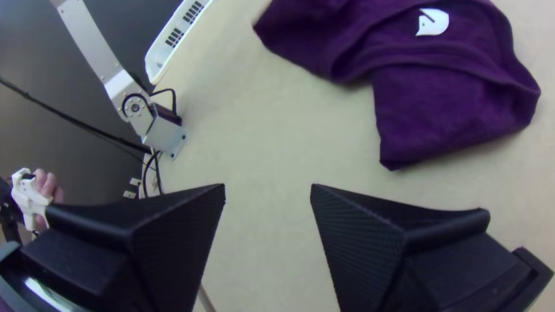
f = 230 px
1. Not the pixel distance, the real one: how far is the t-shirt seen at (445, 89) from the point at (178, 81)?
Approx. 0.489 metres
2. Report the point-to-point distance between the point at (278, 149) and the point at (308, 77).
Approx. 0.086 metres
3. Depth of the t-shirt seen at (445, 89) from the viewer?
Approx. 0.144 metres
